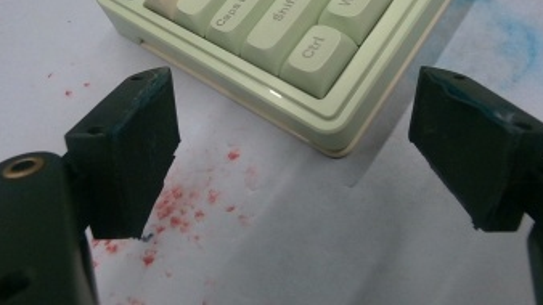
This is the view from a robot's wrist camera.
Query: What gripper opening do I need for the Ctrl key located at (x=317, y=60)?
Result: ~1.7 centimeters
